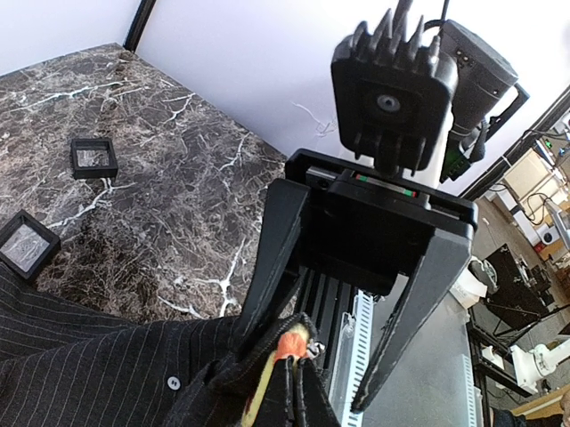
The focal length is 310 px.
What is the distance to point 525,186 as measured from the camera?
12.251 ft

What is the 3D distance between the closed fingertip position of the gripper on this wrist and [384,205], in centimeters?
8.6

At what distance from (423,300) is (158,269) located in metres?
0.339

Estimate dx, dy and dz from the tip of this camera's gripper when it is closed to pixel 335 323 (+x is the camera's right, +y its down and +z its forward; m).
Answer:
(0.086, 0.131, 0.383)

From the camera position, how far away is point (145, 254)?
0.372 metres

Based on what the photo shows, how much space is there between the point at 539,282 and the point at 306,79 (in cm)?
374.7

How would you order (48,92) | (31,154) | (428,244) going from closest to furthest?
(428,244), (31,154), (48,92)

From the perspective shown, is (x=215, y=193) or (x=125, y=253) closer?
(x=125, y=253)

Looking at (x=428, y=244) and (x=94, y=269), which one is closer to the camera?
(x=428, y=244)

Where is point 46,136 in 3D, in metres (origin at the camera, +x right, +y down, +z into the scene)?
(-0.375, -0.119, 0.378)

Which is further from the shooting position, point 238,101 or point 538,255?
point 538,255

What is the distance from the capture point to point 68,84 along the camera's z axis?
0.471 meters

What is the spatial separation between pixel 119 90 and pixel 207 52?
0.877 ft

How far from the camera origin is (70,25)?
0.476m

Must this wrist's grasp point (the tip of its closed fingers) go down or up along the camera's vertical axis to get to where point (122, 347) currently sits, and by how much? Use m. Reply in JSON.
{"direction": "down", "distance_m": 0.062}

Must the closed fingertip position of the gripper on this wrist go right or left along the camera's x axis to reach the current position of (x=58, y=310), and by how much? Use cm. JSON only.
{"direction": "left", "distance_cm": 24.2}

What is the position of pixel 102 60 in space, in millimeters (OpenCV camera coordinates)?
(-426, -358, 582)

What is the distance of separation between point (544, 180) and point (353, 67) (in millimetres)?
5389

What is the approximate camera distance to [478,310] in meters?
2.542

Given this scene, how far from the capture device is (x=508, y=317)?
2.483 metres

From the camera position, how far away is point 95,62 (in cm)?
56.5

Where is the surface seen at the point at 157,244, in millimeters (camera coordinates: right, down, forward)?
(-170, 45, 393)

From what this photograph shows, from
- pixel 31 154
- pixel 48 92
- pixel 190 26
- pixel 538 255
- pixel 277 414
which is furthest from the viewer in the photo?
pixel 538 255

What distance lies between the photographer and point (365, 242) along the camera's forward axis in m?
0.162

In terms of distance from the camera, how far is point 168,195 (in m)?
0.460

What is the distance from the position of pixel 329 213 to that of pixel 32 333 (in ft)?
0.974

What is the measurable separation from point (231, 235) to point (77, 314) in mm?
268
